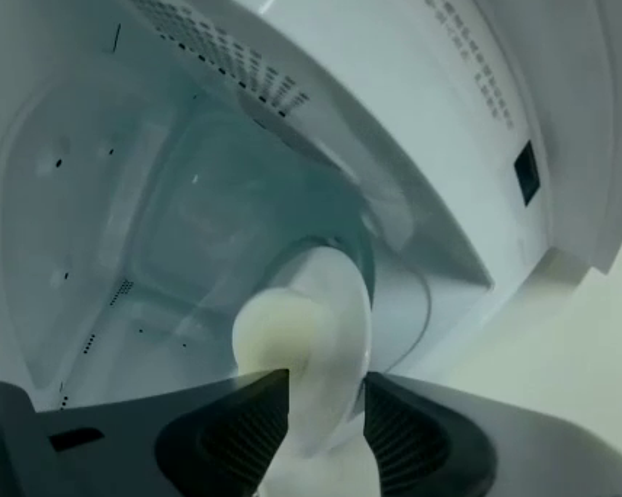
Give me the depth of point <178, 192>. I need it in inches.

10.1

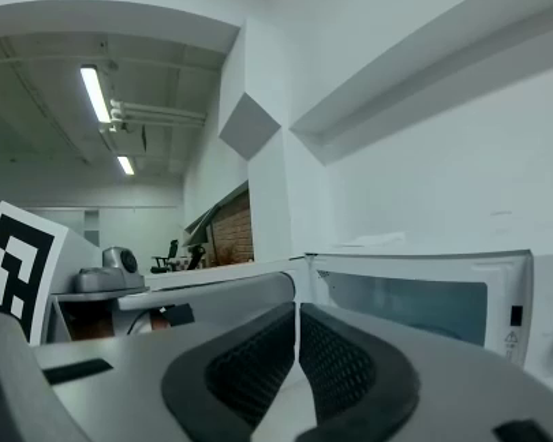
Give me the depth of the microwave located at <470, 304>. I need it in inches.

12.4

